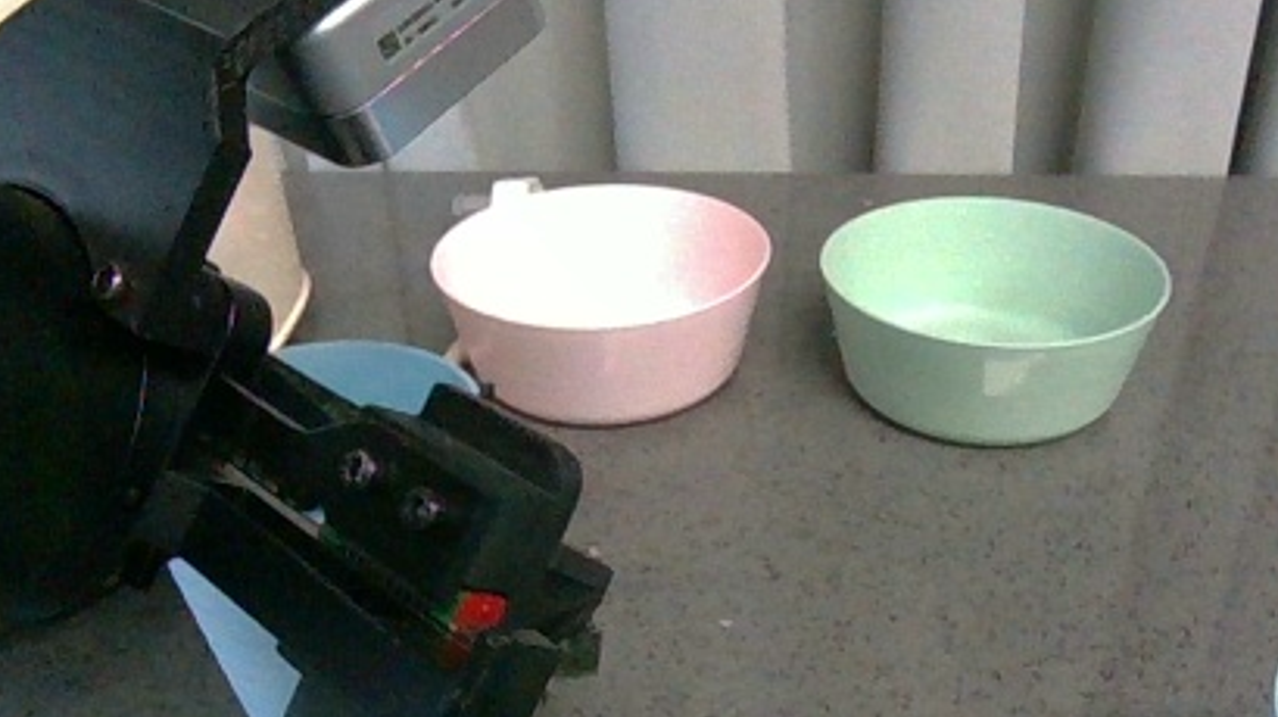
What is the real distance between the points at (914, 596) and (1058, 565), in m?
0.05
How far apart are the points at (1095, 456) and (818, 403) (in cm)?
9.7
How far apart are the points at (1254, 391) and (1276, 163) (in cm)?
22.1
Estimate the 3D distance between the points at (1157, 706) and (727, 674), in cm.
11.2
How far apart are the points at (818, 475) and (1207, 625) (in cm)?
12.8
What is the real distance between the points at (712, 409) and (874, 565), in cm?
9.8
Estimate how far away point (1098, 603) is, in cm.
34.6
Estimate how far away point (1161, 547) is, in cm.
36.9
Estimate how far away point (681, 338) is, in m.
0.42
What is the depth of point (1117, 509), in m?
0.38
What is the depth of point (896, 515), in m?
0.38
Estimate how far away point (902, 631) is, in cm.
33.7
